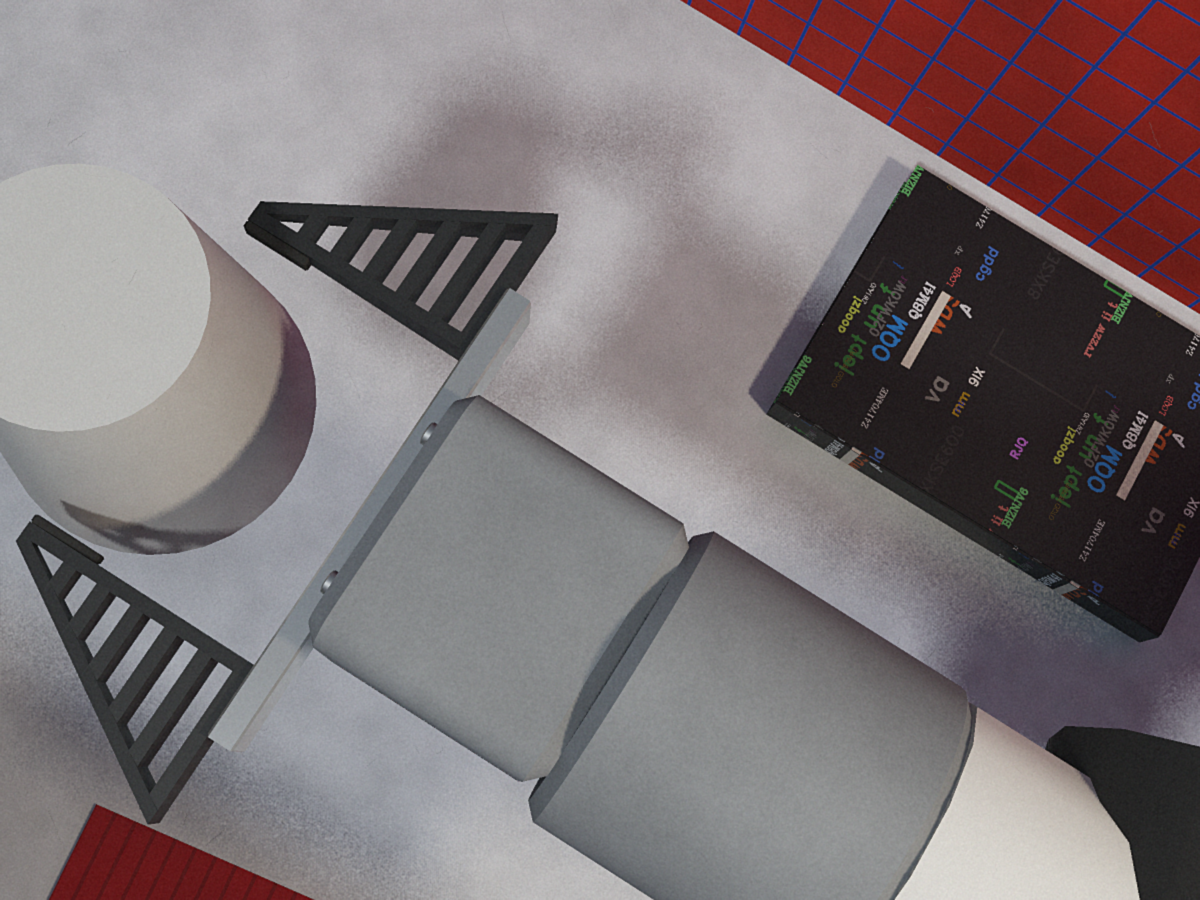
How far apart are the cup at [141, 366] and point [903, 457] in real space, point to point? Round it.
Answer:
The real-world distance between the cup at [141, 366] and point [903, 457] is approximately 16 in.
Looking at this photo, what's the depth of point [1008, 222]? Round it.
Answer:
In camera coordinates, point [1008, 222] has a depth of 27 in.
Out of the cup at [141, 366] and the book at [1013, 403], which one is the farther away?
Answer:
Of the cup at [141, 366] and the book at [1013, 403], the one with the larger depth is the book.
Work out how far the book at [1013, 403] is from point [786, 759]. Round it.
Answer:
The estimated distance from point [786, 759] to the book at [1013, 403] is 16 in.
